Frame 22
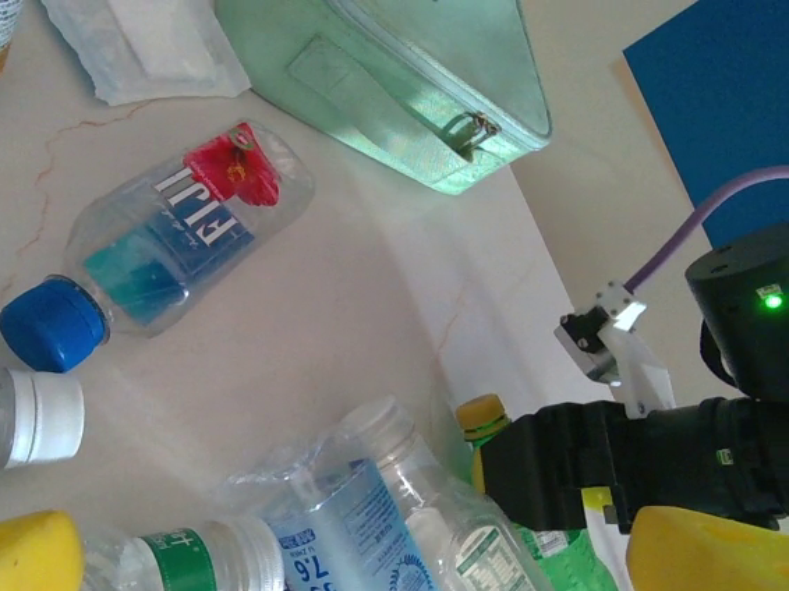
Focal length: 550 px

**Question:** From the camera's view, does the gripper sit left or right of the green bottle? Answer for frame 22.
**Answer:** left

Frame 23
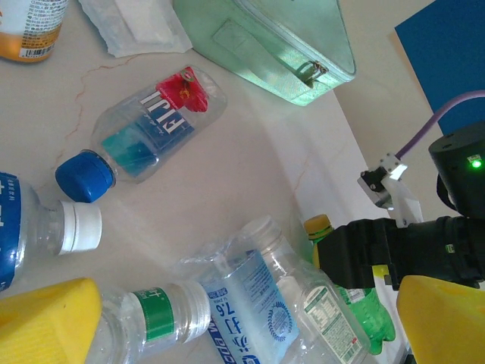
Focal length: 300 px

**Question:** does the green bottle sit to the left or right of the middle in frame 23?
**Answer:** right

